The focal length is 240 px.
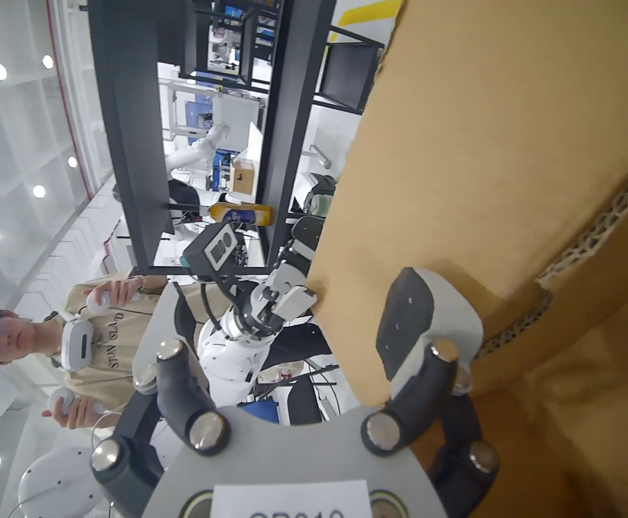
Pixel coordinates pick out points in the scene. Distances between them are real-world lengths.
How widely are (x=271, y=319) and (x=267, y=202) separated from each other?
533 mm

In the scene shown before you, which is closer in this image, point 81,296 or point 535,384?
point 535,384

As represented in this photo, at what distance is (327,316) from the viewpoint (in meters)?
0.199

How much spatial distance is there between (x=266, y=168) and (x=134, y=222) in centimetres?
41.3

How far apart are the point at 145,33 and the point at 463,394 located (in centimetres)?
74.0

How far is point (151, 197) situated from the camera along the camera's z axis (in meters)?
0.571

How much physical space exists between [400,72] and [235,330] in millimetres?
312

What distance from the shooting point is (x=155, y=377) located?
77mm

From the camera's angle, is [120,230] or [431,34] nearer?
[431,34]

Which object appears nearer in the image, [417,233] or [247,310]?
[417,233]

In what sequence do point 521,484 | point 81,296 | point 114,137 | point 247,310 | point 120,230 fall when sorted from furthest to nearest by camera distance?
point 120,230 → point 81,296 → point 114,137 → point 247,310 → point 521,484

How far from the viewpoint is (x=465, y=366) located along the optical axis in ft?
0.245

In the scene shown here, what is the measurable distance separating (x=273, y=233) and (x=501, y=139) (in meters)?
0.596

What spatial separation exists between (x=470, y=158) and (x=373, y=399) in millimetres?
148

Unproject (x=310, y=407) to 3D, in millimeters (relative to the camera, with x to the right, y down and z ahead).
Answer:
(23, 642, 1042)

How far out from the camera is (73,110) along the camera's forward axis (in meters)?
3.508

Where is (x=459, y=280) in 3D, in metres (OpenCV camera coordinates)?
(0.064, 0.008, 0.096)

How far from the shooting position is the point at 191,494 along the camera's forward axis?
49 mm

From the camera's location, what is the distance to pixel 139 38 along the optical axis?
0.413m

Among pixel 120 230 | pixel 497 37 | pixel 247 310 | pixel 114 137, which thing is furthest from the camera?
pixel 120 230

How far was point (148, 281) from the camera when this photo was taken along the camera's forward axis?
2.473 ft

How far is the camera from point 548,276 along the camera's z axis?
7.2 centimetres

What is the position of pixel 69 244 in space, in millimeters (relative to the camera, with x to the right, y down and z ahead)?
(-3635, -286, 3521)
